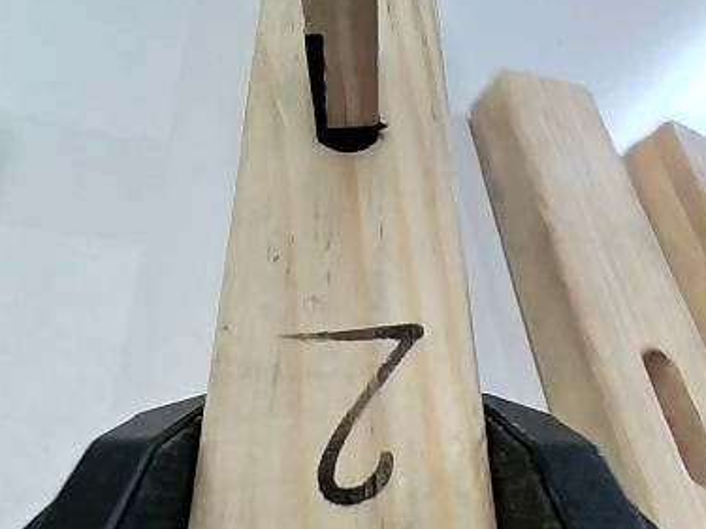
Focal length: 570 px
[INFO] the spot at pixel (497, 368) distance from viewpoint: 13.3 centimeters
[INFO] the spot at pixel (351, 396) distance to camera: 7.9 centimeters
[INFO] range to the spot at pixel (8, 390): 9.0 centimeters
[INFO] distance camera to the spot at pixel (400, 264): 9.3 centimeters
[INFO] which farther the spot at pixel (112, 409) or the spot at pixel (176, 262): the spot at pixel (176, 262)
